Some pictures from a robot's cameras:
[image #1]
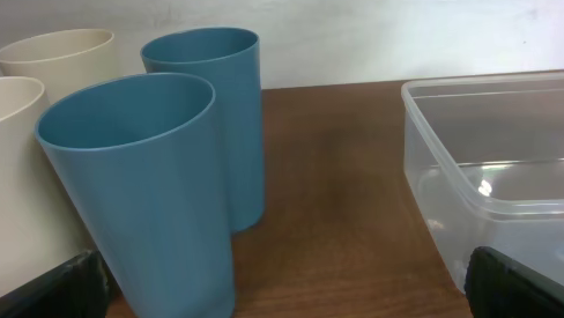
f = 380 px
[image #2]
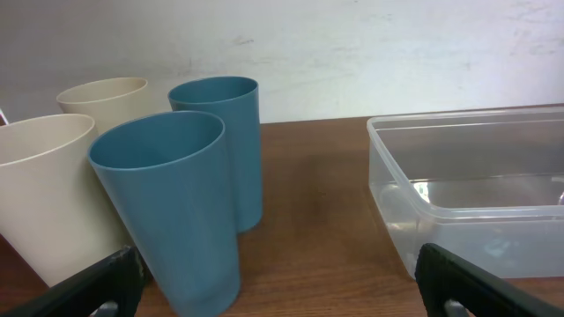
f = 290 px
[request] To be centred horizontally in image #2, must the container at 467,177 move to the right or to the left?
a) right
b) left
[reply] b) left
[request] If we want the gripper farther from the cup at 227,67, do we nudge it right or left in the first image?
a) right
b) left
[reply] a) right
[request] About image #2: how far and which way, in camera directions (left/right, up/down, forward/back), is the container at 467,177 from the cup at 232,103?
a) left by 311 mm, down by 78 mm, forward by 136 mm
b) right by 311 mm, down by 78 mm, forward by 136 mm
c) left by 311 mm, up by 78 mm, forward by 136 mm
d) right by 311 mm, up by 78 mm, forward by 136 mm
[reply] b) right by 311 mm, down by 78 mm, forward by 136 mm
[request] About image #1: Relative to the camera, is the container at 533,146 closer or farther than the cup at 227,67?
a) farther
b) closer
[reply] a) farther
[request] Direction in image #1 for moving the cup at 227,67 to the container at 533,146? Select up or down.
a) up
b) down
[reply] b) down
